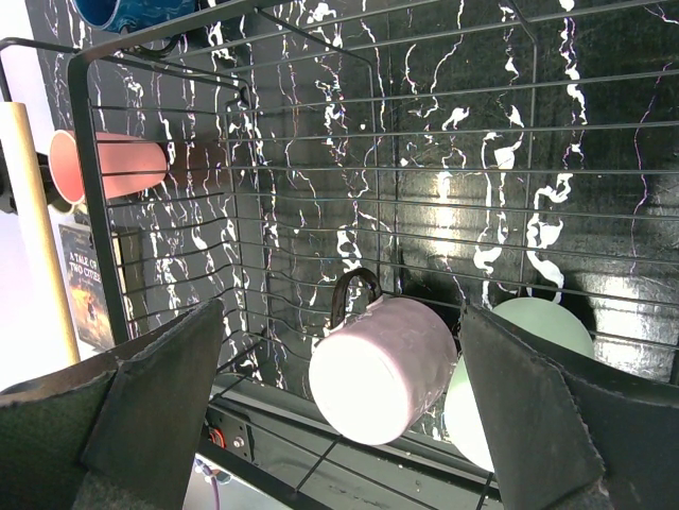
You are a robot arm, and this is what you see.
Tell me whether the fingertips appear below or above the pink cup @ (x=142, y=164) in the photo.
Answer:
The fingertips appear below the pink cup @ (x=142, y=164) in the photo.
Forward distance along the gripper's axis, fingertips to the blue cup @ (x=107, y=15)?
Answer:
Around 36.7 cm forward.
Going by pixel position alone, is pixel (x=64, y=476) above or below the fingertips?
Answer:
Pixel (x=64, y=476) appears below the fingertips in the frame.
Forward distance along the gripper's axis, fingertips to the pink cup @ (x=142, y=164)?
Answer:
Around 31.5 cm forward.
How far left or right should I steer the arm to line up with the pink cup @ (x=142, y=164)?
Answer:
23.2 cm to the left.
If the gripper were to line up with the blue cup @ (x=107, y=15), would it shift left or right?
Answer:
Left.
